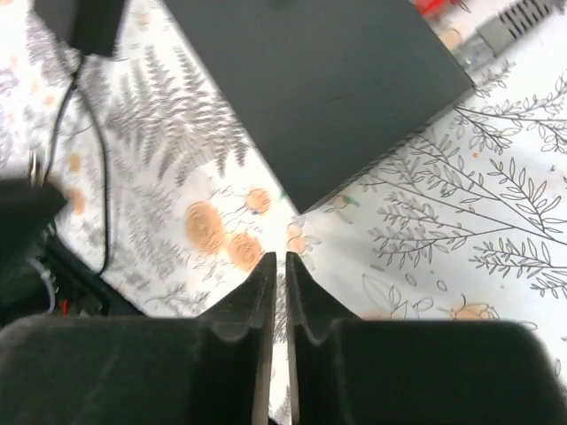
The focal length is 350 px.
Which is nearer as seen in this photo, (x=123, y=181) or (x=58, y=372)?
(x=58, y=372)

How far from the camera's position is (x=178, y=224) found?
0.274 metres

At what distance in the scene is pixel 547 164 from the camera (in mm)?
146

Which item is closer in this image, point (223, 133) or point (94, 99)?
point (223, 133)

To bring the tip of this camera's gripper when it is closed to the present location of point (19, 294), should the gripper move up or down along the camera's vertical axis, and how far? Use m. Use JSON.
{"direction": "down", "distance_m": 0.062}

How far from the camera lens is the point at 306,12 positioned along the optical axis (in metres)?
0.162

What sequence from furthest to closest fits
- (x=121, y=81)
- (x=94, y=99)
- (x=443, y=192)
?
(x=94, y=99) > (x=121, y=81) > (x=443, y=192)

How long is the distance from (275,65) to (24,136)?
13.88 inches

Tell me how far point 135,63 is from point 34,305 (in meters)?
0.284

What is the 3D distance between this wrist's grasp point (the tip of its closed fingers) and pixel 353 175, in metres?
0.054

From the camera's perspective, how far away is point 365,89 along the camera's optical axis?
0.508 ft

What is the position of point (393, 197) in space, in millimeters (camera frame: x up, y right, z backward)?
(10, 58, -182)

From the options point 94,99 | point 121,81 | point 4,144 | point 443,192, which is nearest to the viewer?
point 443,192

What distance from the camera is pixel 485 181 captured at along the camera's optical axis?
159mm

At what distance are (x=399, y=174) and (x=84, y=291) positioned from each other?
0.347 meters

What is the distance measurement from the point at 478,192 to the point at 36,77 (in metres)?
0.407

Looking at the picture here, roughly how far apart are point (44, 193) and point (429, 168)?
173 mm

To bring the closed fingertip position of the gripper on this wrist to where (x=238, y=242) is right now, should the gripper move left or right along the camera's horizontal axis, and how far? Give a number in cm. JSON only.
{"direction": "left", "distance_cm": 3.0}

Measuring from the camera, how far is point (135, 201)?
11.74 inches

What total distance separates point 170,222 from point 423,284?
193 mm

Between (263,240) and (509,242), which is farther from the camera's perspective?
(263,240)

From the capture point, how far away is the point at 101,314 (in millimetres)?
362

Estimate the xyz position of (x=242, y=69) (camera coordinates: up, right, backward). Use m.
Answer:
(0.079, -0.022, -0.187)

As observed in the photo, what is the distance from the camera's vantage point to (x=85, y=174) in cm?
33.2

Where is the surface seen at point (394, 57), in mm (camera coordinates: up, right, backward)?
(67, 47, -146)

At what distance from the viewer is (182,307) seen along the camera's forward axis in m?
0.293

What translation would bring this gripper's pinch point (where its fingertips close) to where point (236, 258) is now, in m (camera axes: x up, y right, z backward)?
(-0.011, -0.032, -0.100)
